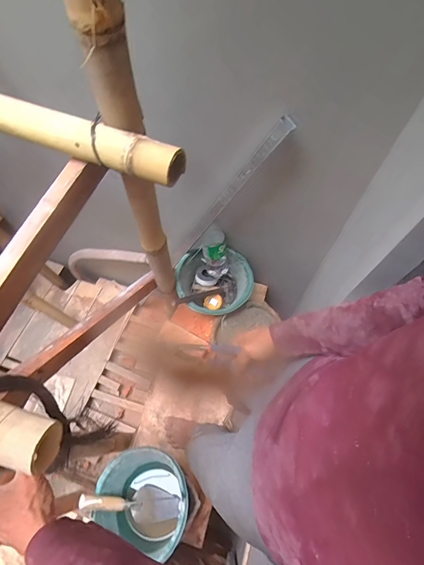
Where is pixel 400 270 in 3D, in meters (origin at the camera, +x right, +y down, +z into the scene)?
(0.315, -0.021, 0.548)

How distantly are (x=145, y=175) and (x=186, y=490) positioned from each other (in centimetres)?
78.6

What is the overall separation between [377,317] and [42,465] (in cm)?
44.7

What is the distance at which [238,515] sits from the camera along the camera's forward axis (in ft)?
1.688

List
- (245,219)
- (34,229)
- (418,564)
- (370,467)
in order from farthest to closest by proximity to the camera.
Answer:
1. (245,219)
2. (34,229)
3. (370,467)
4. (418,564)

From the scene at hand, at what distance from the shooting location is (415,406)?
0.781ft

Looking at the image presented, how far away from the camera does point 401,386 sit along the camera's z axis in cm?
26.0

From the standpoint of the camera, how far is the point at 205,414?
1.208 m

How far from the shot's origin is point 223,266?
1.230 m

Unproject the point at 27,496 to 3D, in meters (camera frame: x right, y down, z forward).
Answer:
(-0.209, 0.243, 0.372)

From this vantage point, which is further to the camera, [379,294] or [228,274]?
[228,274]

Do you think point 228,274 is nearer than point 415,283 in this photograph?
No

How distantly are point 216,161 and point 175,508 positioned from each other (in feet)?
3.212

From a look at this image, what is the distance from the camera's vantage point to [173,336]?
4.092ft

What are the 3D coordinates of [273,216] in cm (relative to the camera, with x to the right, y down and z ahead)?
(18.9, -20.4, 101.1)

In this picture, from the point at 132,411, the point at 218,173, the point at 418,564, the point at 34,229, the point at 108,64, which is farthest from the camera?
the point at 132,411

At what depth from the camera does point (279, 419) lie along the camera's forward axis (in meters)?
0.486

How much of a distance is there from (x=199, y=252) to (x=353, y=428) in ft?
3.145

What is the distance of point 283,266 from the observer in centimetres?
120.8

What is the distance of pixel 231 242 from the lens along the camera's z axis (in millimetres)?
1154

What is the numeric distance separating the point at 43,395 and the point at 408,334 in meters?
0.488

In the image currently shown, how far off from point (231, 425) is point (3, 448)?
0.923 m
